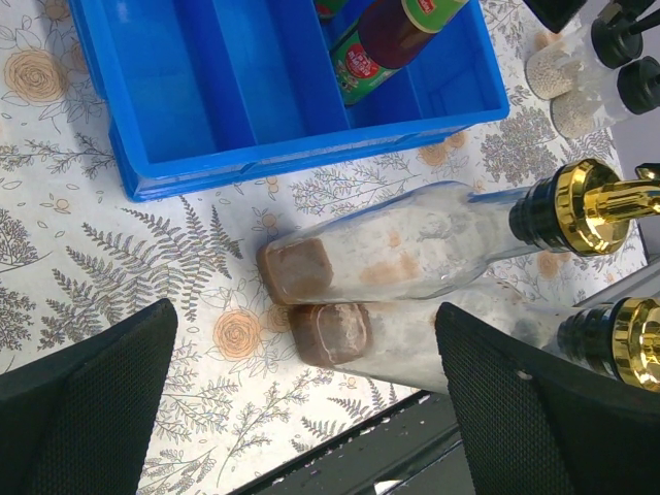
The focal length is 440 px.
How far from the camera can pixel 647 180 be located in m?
0.145

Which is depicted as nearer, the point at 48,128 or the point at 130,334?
the point at 130,334

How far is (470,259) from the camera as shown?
20.7cm

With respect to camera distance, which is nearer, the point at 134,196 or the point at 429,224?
the point at 429,224

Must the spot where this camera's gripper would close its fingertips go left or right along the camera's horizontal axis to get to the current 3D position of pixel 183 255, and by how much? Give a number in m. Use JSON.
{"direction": "left", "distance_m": 0.106}

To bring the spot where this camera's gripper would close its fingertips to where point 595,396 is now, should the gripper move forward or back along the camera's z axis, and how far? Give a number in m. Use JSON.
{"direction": "back", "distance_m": 0.076}

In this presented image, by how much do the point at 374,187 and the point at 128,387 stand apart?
361 mm

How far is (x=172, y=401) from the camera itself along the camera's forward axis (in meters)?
0.322

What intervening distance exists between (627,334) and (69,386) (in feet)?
0.598

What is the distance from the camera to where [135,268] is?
0.321 metres

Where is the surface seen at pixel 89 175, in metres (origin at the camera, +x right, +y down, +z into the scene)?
(-0.174, -0.052, 0.313)

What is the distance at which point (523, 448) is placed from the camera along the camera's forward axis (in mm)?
90

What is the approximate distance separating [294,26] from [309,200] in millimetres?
150

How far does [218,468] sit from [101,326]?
5.47 inches

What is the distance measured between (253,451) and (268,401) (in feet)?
0.129

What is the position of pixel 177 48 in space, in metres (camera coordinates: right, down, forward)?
(-0.124, -0.161, 0.354)

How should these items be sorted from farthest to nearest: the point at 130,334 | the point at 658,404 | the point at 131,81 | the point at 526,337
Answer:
1. the point at 131,81
2. the point at 526,337
3. the point at 130,334
4. the point at 658,404

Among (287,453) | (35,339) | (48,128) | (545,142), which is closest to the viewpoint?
(35,339)

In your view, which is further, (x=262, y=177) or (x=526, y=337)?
(x=262, y=177)

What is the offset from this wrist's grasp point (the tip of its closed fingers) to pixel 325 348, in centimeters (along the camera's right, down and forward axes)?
(0.4, 5.4, 17.7)

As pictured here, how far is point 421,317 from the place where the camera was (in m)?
0.239

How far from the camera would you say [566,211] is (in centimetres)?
15.7

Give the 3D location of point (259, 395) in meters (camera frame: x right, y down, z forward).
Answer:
(-0.057, 0.120, 0.355)

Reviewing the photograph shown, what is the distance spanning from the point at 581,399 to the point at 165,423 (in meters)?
0.311

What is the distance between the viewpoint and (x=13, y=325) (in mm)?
279

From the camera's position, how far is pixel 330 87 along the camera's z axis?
0.363 metres

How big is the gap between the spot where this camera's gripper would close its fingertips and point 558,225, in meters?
0.094
